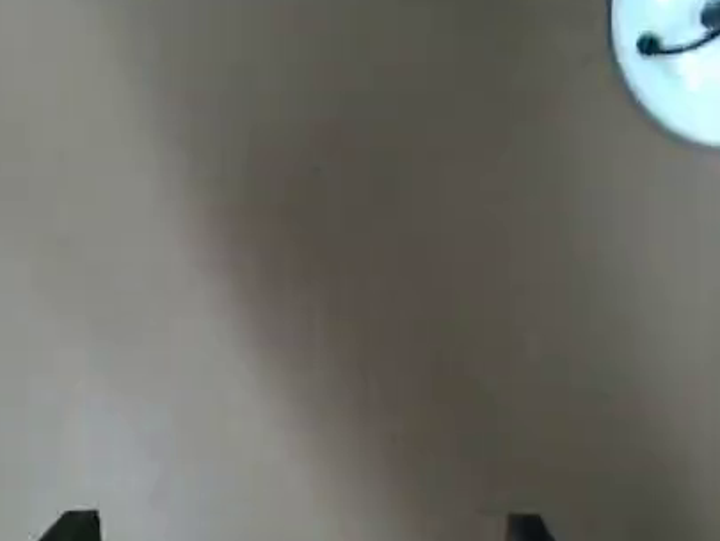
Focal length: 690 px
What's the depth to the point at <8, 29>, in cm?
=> 33.3 centimetres.
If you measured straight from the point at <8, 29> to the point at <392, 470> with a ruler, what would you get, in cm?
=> 29.5 centimetres.
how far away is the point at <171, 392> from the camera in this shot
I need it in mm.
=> 352 millimetres.
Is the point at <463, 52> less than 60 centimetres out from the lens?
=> Yes.
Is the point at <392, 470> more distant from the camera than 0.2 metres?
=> Yes.
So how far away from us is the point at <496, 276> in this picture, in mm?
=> 371 millimetres.
